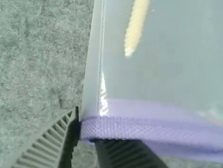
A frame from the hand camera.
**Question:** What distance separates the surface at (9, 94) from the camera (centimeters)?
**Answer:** approximately 19.6 centimeters

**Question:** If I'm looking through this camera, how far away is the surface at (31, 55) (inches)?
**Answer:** approximately 7.3 inches

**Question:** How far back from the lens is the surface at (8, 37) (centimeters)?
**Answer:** approximately 17.8 centimeters

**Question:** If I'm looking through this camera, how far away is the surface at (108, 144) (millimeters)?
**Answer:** approximately 102 millimeters

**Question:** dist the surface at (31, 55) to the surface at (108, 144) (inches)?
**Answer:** approximately 4.8 inches

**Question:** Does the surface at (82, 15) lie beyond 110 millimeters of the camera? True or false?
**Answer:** true

